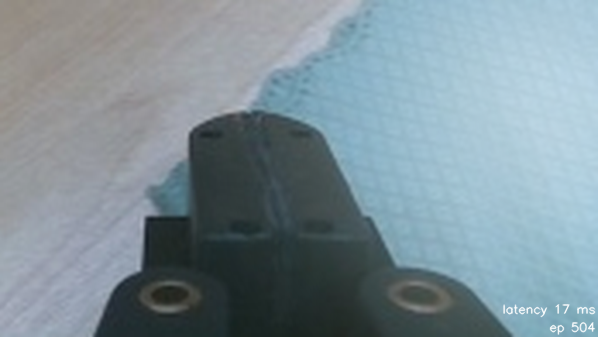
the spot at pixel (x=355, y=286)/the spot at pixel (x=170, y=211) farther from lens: the spot at pixel (x=170, y=211)
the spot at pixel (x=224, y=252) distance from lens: 78 millimeters
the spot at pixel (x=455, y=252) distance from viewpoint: 116 millimeters
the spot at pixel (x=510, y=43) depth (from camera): 127 millimeters
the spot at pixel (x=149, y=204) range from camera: 119 millimeters
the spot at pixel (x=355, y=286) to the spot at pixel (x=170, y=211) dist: 41 millimeters
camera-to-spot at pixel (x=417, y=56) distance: 127 millimeters
